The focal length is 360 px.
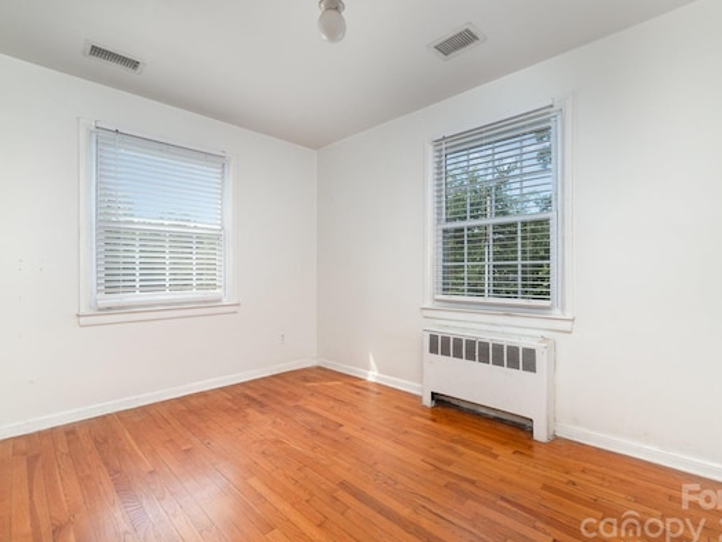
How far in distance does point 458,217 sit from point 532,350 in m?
1.32

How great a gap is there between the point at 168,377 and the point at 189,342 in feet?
1.14

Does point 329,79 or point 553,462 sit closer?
point 553,462

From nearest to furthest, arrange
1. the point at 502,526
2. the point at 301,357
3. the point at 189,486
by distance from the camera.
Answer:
the point at 502,526 < the point at 189,486 < the point at 301,357

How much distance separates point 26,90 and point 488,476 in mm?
4171

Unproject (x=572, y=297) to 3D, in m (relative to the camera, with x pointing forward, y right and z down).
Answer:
(2.47, 1.52, 0.19)

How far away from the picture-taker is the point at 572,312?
2468 millimetres

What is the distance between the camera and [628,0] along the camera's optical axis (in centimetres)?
198

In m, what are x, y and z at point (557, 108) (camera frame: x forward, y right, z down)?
(2.52, 1.44, -1.18)

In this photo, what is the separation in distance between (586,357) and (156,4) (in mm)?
3528

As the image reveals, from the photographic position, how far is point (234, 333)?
3.90 metres

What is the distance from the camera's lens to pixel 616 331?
2.28 m

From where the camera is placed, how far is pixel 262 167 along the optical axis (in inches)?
163

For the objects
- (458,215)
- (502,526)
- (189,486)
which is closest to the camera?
(502,526)

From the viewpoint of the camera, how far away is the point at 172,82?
305cm

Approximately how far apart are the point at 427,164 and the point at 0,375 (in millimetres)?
3713

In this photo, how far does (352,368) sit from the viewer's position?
4124 mm

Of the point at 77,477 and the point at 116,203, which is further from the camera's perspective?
the point at 116,203

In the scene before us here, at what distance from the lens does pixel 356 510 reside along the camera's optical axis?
180cm

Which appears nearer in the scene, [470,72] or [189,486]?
[189,486]

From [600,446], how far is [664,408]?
18.7 inches

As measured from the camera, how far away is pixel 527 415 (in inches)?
98.1

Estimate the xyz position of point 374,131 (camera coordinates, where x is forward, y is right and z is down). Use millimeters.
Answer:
(3883, 158, -1509)
